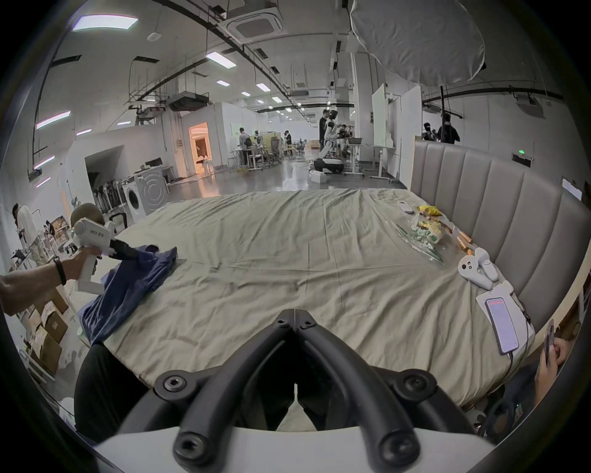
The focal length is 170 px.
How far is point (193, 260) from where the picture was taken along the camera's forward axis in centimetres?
50.9

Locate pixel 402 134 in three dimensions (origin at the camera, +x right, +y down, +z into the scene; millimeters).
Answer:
(1983, -1899, 2501)

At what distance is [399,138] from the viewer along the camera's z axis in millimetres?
2685

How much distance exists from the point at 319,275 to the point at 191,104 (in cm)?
789.3

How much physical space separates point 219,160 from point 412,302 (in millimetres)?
7713

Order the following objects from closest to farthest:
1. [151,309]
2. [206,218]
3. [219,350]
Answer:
1. [219,350]
2. [151,309]
3. [206,218]

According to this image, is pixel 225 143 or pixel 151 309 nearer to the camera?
pixel 151 309

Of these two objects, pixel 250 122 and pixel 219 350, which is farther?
pixel 250 122

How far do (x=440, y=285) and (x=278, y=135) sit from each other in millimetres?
6912

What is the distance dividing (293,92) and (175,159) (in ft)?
18.611

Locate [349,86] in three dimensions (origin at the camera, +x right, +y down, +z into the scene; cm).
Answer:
(210.2, -588.1, 499.5)

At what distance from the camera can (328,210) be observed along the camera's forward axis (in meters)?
0.775

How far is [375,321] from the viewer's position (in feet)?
0.979

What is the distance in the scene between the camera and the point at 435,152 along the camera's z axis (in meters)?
0.641

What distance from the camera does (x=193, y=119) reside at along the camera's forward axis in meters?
5.497

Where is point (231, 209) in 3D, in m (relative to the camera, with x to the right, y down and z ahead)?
(-0.344, -0.147, 0.892)

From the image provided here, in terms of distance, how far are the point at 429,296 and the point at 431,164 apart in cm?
77.1

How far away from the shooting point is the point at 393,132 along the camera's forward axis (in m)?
2.933

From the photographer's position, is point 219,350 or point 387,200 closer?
point 219,350

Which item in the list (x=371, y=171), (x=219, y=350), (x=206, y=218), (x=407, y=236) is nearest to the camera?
(x=219, y=350)

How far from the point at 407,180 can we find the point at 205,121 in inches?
295.62

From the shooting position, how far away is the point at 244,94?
5637mm

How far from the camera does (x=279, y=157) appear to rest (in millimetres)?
6095
